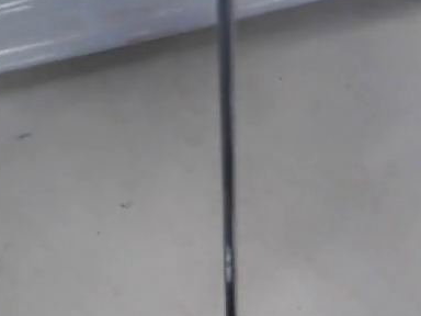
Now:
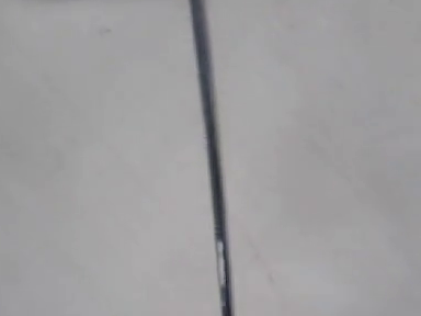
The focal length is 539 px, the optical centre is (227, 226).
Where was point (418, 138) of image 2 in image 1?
[333, 210]
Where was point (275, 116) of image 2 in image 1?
[201, 205]
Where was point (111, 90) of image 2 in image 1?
[46, 199]
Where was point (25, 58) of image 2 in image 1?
out of view
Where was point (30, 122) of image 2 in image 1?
out of view
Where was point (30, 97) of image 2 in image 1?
out of view
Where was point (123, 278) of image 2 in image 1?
out of view
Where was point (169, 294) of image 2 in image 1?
out of view
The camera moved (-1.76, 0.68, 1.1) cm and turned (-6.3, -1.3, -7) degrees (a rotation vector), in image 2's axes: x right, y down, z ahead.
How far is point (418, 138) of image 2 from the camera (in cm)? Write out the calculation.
Same point in image 1: (333, 210)
Lens distortion: small
Without the rotation = (333, 210) rotated by (6.3, 1.3, 7) degrees = (351, 164)
Disparity in x = 351 - 418 = -67 px
Pixels from centre = 351 - 227 = 124 px
Depth = (focal length * move right - pixels from centre * move ahead) / disparity = (539 * (-1.76) - 124 * 1.1) / (-67) = (-948.64 - 136.4) / (-67) = -1085.04 / (-67) = 16.2 cm
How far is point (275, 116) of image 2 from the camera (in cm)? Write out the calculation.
Same point in image 1: (201, 205)
Lens distortion: small
Without the rotation = (201, 205) rotated by (6.3, 1.3, 7) degrees = (219, 143)
Disparity in x = 219 - 275 = -56 px
Pixels from centre = 219 - 227 = -8 px
Depth = (focal length * move right - pixels from centre * move ahead) / disparity = (539 * (-1.76) - (-8) * 1.1) / (-56) = (-948.64 - (-8.8)) / (-56) = -939.84 / (-56) = 16.8 cm
